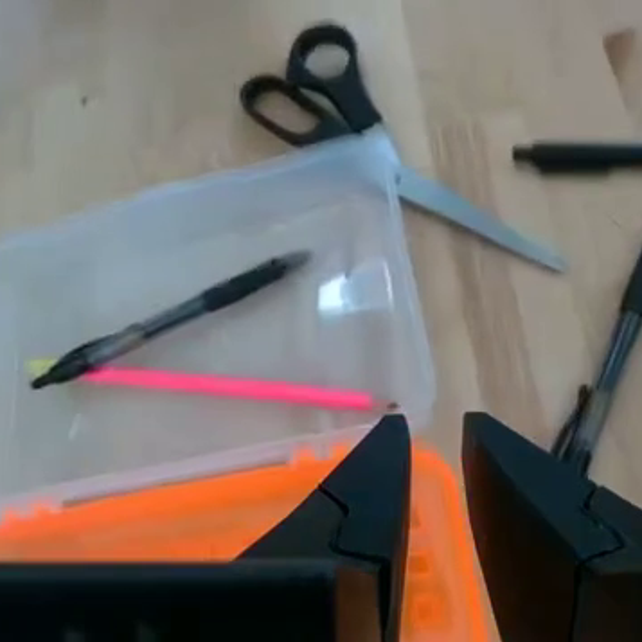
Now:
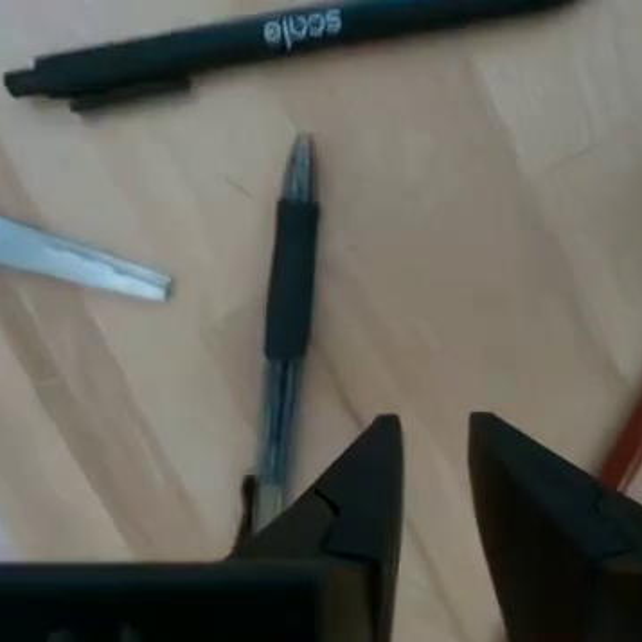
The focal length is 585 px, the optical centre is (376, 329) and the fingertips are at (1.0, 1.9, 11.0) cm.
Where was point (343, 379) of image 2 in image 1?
out of view
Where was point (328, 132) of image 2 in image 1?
out of view
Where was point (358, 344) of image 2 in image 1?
out of view
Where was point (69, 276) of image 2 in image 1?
[502, 242]
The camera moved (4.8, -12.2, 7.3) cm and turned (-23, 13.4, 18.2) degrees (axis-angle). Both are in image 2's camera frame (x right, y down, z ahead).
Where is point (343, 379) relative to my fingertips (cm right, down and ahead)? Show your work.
Match in image 1: out of view, so can't triangulate
Depth ≈ 14.6 cm
Right of the camera = (x - centre x) * depth / focal length = (343 - 376) * 14.6 / 585 = -0.8 cm
Down from the camera = (y - centre y) * depth / focal length = (379 - 329) * 14.6 / 585 = 1.2 cm
Offset = (right, down, depth) - fingertips = (-0.8, 1.2, 14.6) - (1.0, 1.9, 11.0) = (-1.8, -0.7, 3.6) cm
Between the fingers? no
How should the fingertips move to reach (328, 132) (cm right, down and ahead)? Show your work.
Match in image 1: out of view, so can't triangulate
Depth ≈ 13.9 cm
Right of the camera = (x - centre x) * depth / focal length = (328 - 376) * 13.9 / 585 = -1.1 cm
Down from the camera = (y - centre y) * depth / focal length = (132 - 329) * 13.9 / 585 = -4.7 cm
Offset = (right, down, depth) - fingertips = (-1.1, -4.7, 13.9) - (1.0, 1.9, 11.0) = (-2.1, -6.6, 2.9) cm
Between the fingers? no
